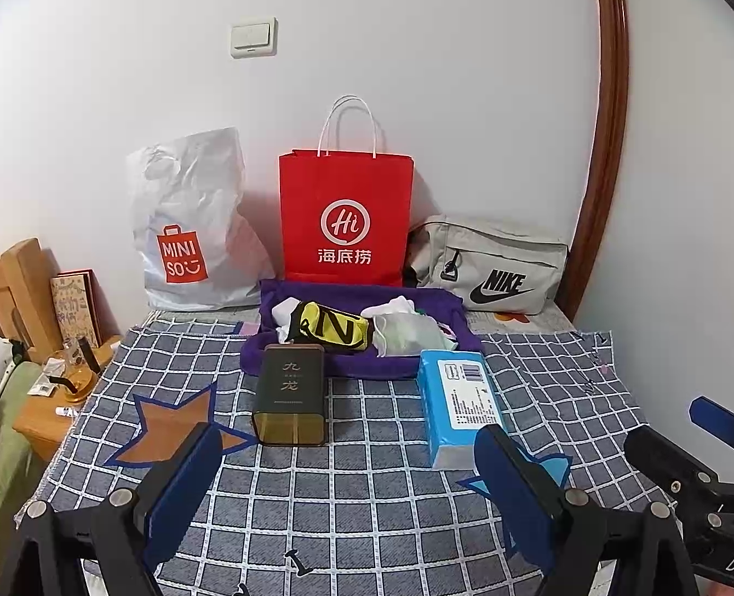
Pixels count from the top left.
Weighing the white Miniso bag near 190,228 against the red paper bag near 346,217 for camera distance, the nearer is the white Miniso bag.
The distance from the camera to the purple cloth tray near 466,332 is 0.54 metres.
The checked cloth near 382,508 has a depth from the camera of 0.30 metres.
Seen from the camera, the blue tissue pack near 458,406 lies at a depth of 0.36 metres.
The depth of the point at 454,63 is 0.55 metres.
The estimated depth of the grey Nike bag near 491,267 from the camera is 0.62 metres.
